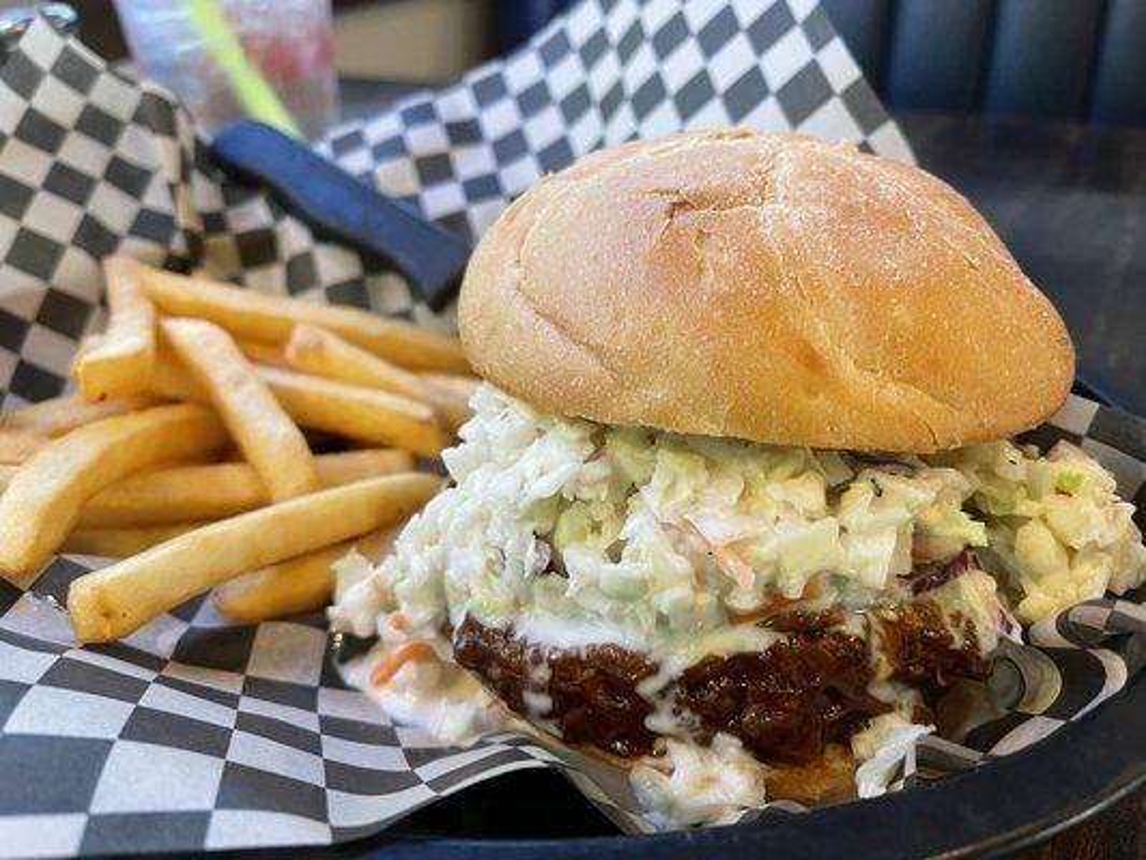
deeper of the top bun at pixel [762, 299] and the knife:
knife
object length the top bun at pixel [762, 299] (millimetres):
107
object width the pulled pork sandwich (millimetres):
139
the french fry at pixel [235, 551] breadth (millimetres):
11
